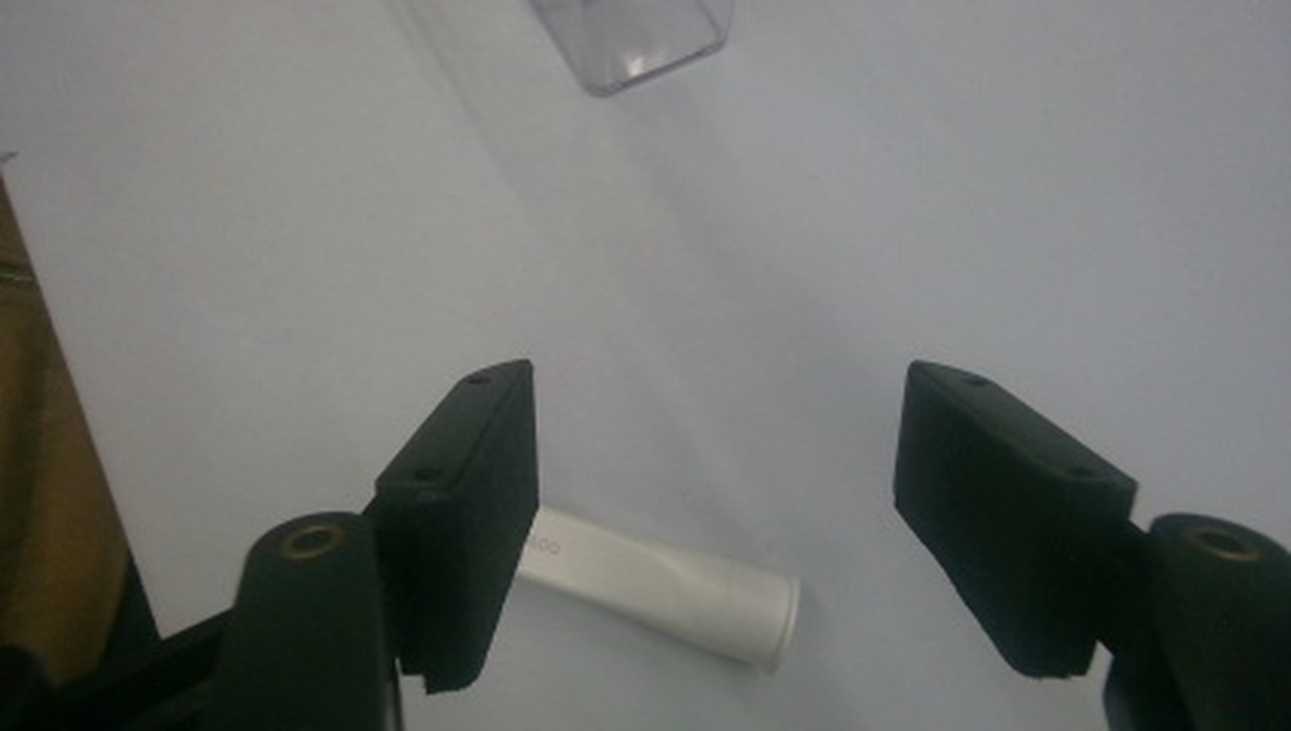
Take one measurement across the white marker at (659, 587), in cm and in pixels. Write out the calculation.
Real size ≈ 2.1 cm
Edge pixels: (648, 626), (671, 547)
Size in the image = √((671 - 648)² + (626 - 547)²) = 82 px
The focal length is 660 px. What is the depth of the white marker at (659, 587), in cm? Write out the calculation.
Distance = focal length · real size / size in the image = 660 · 2.1 / 82 = 16.9 cm
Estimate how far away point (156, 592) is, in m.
0.180
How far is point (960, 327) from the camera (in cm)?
22.2
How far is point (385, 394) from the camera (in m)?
0.201
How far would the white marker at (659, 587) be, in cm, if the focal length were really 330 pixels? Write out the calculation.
Distance = focal length · real size / size in the image = 330 · 2.1 / 82 = 8.5 cm
